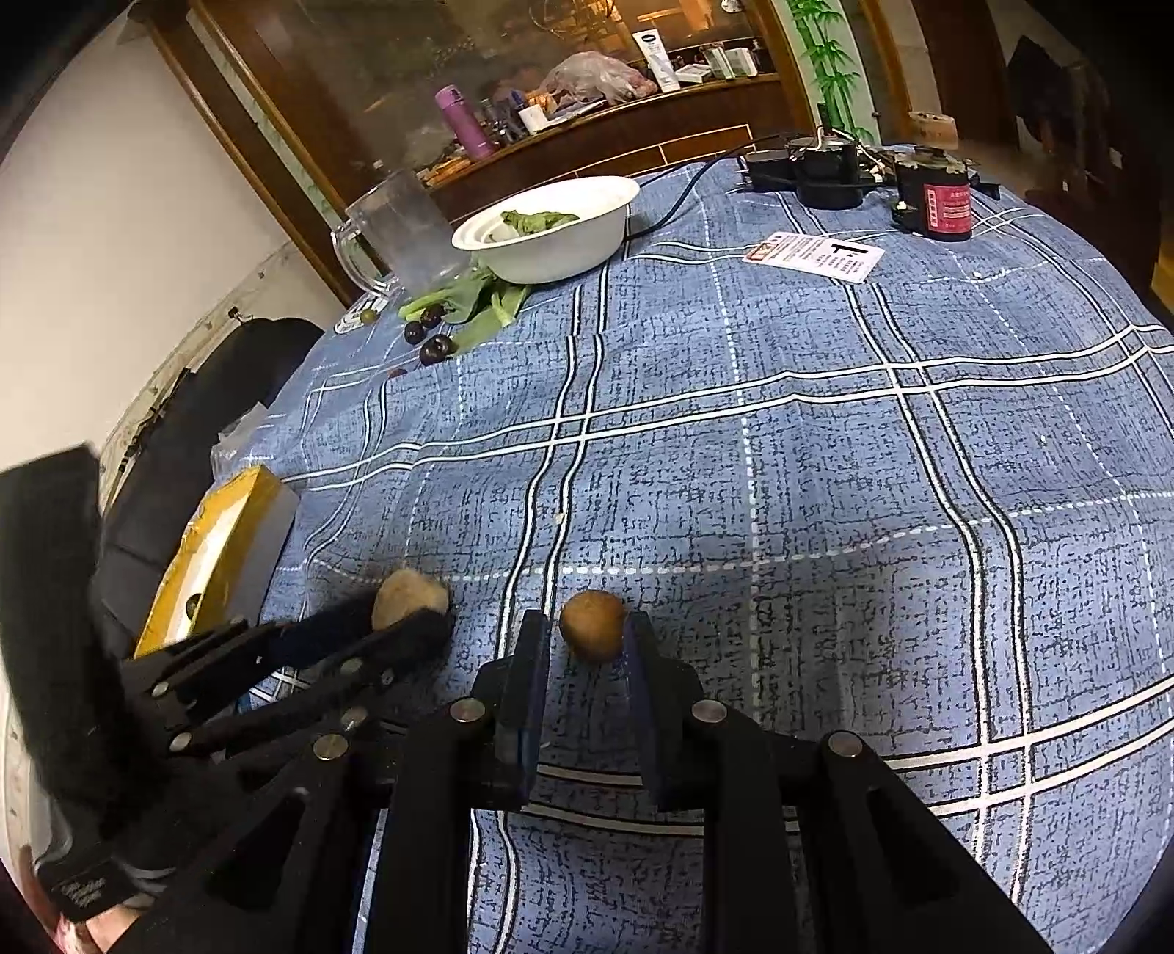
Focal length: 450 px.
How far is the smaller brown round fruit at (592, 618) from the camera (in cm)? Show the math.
True span ≈ 2.2 cm
Edge pixels: (587, 661), (597, 590)
Apparent span = sqrt((597 - 587)^2 + (661 - 590)^2) = 72 px
Distance = focal length * true span / apparent span = 450 * 2.2 / 72 = 13.8 cm
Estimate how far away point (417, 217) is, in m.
0.36
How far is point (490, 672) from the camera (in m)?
0.10
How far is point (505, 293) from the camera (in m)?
0.34
